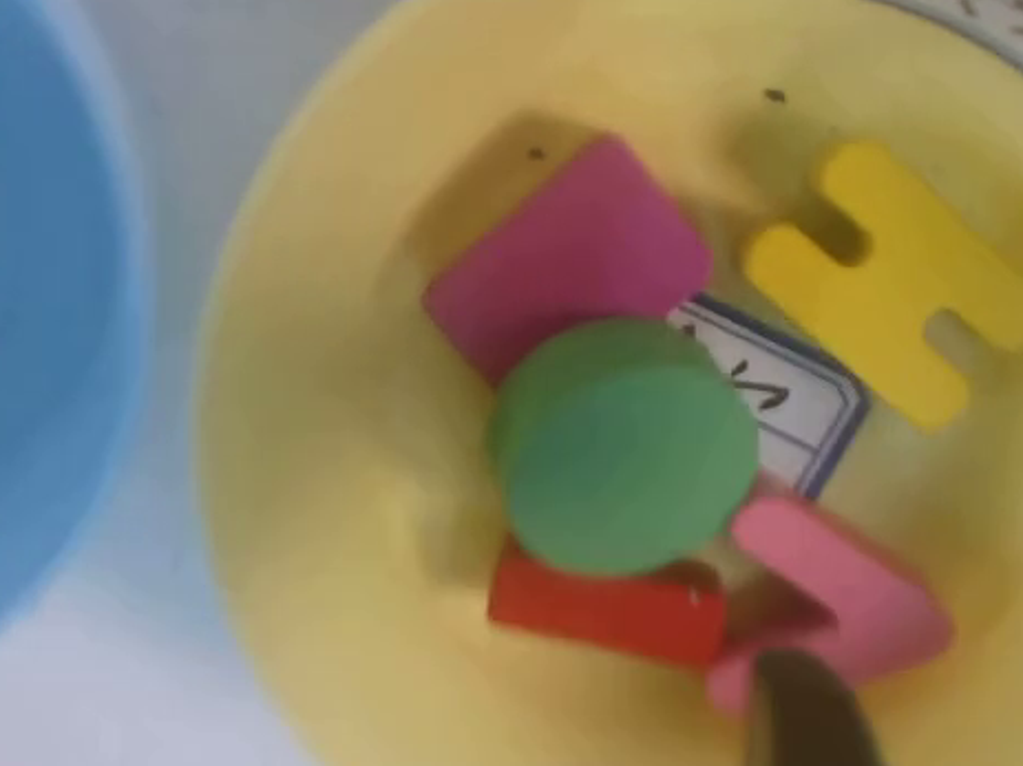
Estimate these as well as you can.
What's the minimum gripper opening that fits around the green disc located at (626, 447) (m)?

0.031 meters.

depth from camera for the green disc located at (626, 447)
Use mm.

163 millimeters.

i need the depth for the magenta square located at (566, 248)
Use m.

0.167 meters.

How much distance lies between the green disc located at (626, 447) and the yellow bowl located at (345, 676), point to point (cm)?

4.5 centimeters.

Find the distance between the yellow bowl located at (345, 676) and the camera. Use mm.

167 millimeters.

